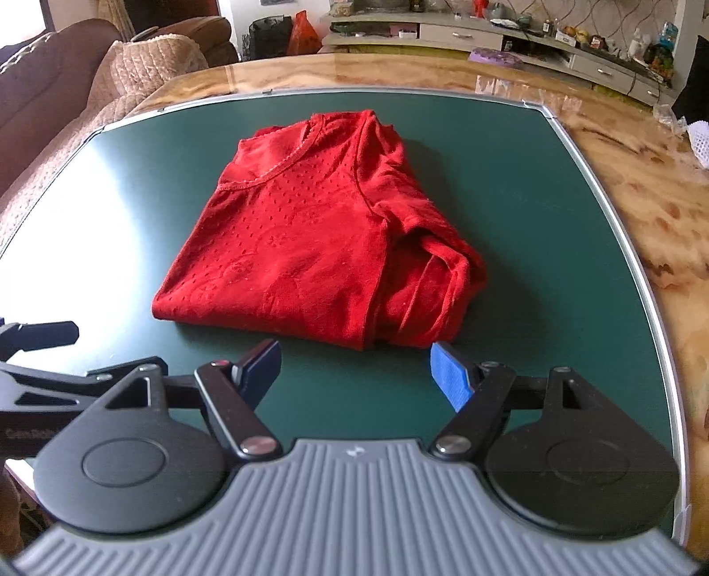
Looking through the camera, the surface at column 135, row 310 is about 9.0 inches away.
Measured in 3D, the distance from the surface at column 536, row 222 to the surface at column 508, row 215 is 1.3 inches.
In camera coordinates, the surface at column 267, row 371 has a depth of 4.5 inches.
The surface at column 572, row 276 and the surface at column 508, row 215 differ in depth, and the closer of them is the surface at column 572, row 276.
